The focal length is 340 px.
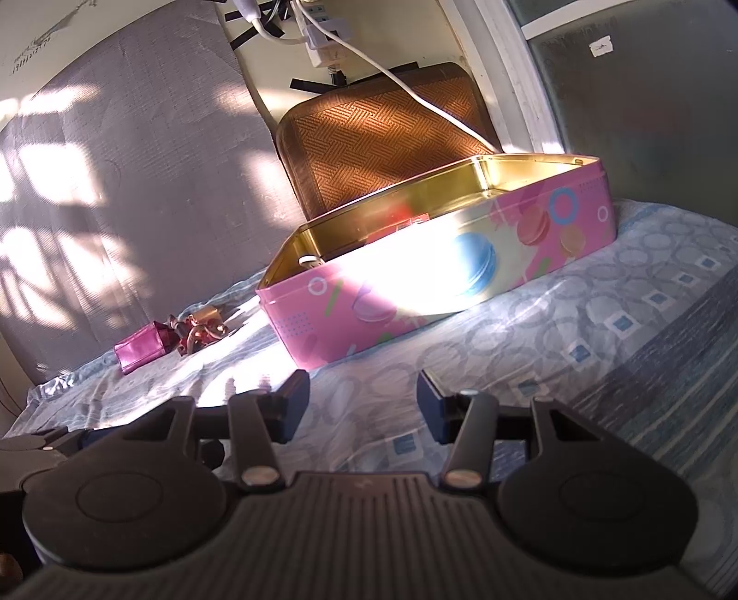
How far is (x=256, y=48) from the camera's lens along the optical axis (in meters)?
0.44

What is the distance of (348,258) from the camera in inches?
8.75

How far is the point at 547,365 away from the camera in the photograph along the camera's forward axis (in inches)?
6.07

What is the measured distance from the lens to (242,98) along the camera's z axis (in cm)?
45.8

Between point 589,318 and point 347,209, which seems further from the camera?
point 347,209

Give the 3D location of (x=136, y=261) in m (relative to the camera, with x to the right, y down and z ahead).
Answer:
(-0.389, -0.060, 0.506)

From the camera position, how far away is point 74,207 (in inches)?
17.47

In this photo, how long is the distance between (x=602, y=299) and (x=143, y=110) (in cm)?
64.7

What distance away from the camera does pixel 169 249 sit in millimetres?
512

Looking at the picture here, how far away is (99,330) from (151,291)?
0.16 m

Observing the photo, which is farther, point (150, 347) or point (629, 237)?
point (150, 347)

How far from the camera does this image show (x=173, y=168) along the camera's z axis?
473mm

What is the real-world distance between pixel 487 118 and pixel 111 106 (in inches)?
26.05

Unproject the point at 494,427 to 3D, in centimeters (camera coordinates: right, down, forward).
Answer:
(3.2, 3.2, 7.4)

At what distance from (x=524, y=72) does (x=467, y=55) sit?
148mm

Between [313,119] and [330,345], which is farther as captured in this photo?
[313,119]

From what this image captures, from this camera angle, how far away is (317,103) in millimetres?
471
